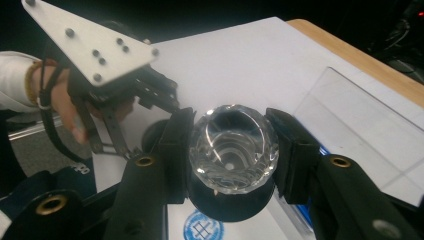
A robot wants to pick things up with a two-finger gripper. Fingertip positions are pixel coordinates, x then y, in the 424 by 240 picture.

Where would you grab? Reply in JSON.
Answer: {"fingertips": [[309, 78], [371, 113]]}

